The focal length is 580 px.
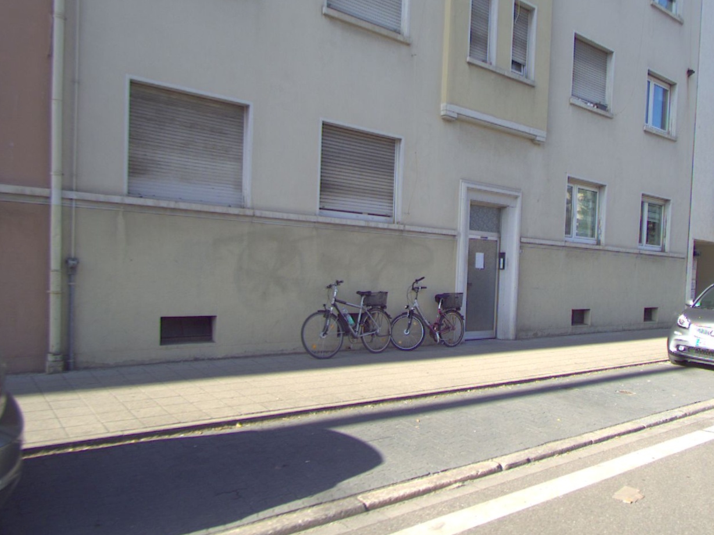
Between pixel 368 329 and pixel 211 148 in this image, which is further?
pixel 368 329

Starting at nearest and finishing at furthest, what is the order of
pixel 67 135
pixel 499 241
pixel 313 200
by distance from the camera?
pixel 67 135 < pixel 313 200 < pixel 499 241

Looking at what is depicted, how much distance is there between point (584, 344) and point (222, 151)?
7.53 m

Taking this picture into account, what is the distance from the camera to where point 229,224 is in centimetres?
826

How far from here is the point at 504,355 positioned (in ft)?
30.7

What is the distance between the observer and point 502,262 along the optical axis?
38.6 feet

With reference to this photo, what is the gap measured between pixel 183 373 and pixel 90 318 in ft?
4.38

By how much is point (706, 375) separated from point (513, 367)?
10.3 feet

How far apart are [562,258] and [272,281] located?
23.3 feet

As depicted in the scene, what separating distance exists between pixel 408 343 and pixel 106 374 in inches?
199

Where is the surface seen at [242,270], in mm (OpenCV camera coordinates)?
(-1629, 55, 8384)

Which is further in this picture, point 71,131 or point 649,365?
point 649,365

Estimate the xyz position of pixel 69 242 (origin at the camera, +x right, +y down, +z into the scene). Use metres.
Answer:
(-3.42, -0.28, 7.10)

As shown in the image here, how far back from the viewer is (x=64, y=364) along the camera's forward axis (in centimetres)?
699

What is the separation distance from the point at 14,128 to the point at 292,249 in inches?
148

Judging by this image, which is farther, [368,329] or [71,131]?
[368,329]

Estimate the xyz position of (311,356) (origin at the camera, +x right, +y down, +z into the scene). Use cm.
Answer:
(-65, 127, 849)

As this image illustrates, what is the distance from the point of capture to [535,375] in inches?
318

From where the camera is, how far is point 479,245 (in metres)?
12.5

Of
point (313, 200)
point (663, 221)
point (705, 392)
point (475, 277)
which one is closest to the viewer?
point (705, 392)

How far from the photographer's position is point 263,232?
8547 mm

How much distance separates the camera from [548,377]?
317 inches

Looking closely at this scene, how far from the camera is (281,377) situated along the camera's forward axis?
707 cm
